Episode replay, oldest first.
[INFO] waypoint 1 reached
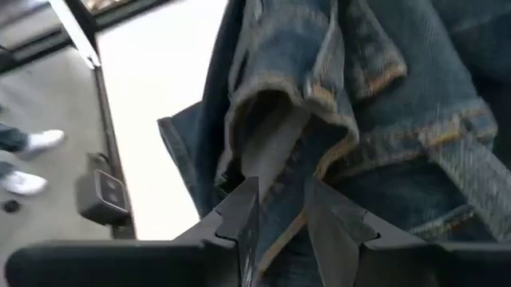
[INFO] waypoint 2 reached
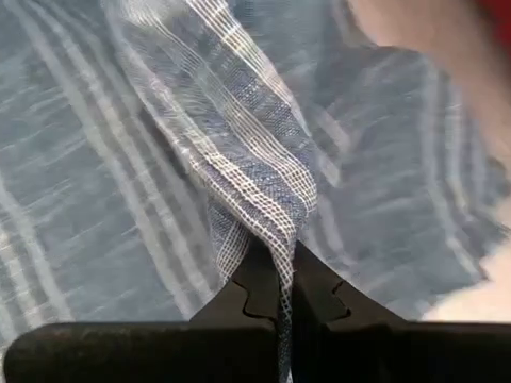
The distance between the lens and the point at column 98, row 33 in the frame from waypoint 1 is 21.3 inches.
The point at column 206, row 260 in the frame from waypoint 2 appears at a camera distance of 8.7 inches.
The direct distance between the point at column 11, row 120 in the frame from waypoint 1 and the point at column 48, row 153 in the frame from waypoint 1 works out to 22.3 inches.
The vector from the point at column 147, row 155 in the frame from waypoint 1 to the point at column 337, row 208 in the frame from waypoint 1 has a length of 12.6 inches.
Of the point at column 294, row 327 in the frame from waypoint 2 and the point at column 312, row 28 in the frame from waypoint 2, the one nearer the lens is the point at column 294, row 327 in the frame from waypoint 2.
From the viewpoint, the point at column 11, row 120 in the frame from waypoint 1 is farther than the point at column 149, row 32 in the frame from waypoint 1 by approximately 50.7 inches.
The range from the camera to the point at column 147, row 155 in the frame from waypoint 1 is 13.6 inches.
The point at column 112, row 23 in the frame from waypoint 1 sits 21.5 inches from the camera.
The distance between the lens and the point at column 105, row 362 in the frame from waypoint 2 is 1.3 inches.
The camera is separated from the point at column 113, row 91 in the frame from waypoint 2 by 8.7 inches.
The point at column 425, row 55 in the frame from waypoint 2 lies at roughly 9.9 inches from the camera.
